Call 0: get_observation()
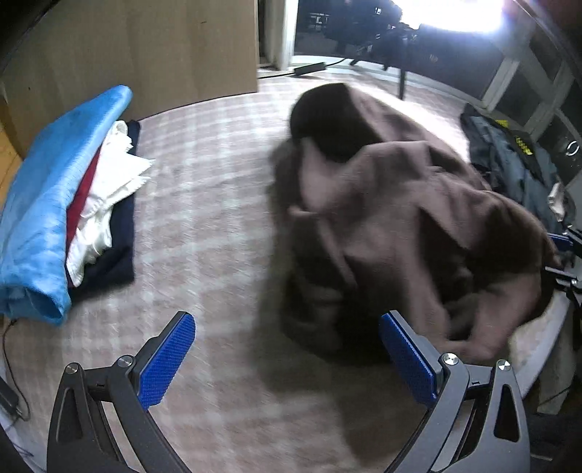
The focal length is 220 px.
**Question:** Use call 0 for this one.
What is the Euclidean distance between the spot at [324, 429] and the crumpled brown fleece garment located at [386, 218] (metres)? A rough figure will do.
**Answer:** They're about 0.17 m apart.

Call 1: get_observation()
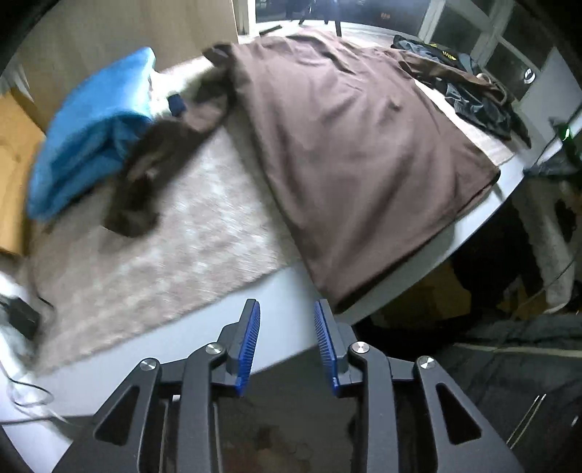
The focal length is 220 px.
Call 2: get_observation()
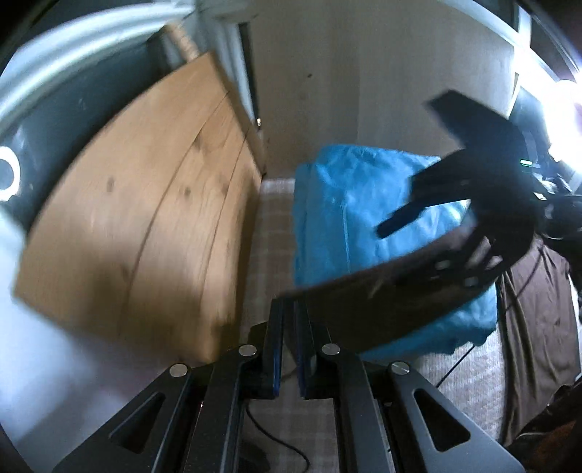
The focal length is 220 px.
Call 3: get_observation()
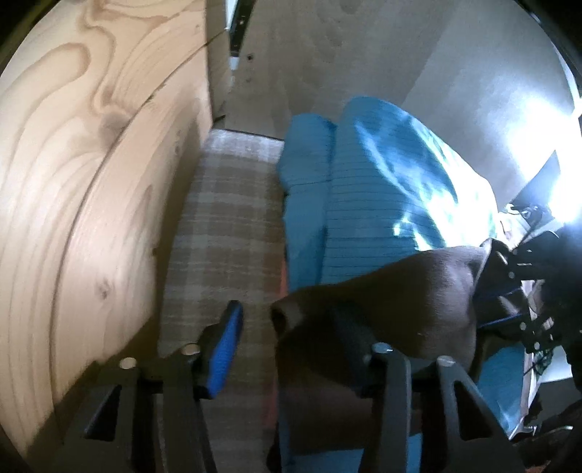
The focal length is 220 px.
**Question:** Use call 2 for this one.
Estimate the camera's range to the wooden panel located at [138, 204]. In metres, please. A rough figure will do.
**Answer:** 0.16 m.

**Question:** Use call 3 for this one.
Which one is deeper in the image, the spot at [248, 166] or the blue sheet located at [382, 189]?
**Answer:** The spot at [248, 166] is more distant.

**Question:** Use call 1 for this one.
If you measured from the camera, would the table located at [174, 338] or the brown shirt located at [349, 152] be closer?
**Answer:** The table.

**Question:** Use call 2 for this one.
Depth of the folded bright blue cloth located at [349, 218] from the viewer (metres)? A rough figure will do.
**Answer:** It's about 0.25 m away.

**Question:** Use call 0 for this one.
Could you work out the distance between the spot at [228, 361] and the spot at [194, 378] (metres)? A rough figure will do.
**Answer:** roughly 0.03 m

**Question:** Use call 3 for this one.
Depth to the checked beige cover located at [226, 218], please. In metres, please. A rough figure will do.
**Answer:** About 0.17 m from the camera.

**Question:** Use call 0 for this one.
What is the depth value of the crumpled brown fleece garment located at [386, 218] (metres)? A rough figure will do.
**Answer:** 0.14 m.

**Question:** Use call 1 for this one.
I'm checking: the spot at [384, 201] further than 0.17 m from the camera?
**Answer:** yes

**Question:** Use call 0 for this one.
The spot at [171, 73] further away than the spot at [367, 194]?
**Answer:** yes

